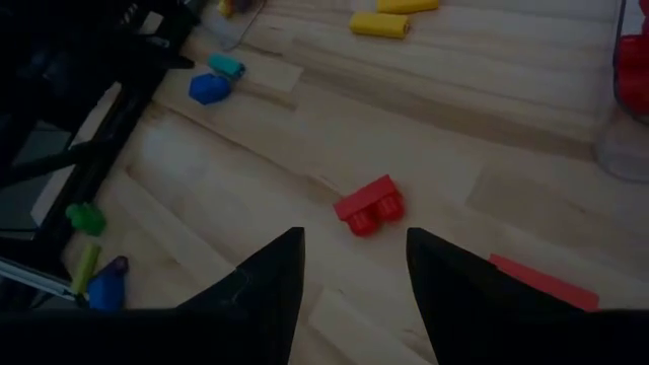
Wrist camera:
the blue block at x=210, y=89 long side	66 millimeters
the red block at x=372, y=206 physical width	58 millimeters
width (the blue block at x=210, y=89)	42 millimeters
